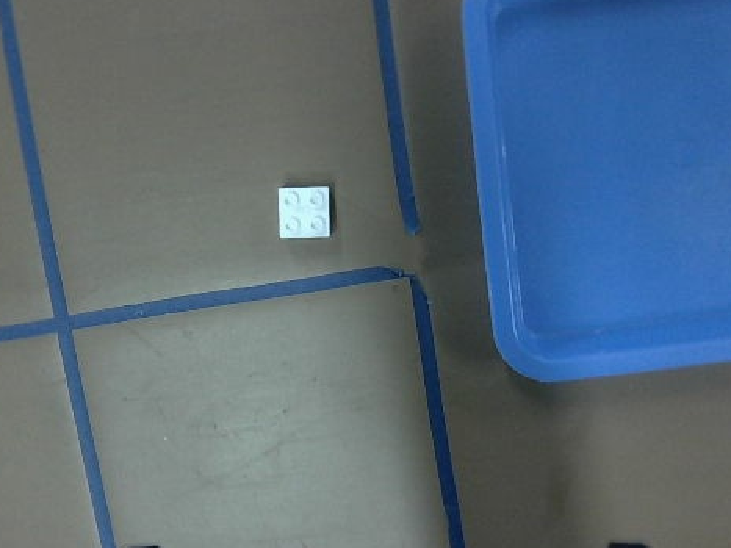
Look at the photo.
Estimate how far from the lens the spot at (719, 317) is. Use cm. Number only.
47

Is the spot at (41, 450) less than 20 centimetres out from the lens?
no

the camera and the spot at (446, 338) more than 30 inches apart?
no

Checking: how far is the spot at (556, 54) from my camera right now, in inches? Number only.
18

